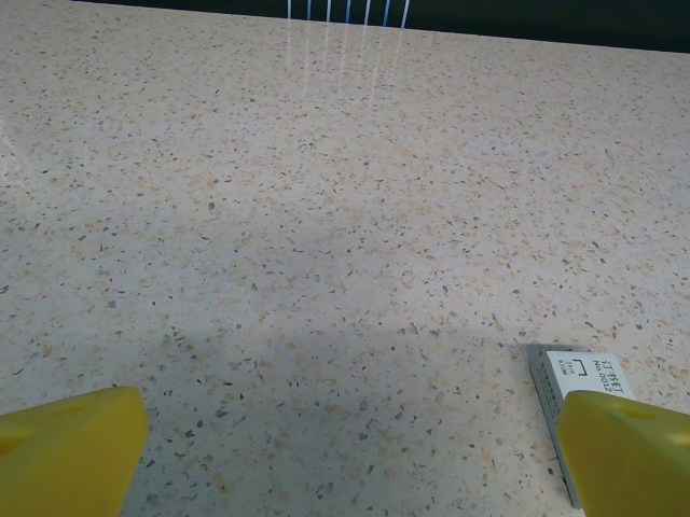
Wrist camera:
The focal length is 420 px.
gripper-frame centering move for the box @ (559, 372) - Right: 8.2 centimeters, down: 4.2 centimeters.
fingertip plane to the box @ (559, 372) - 6.0 centimeters.
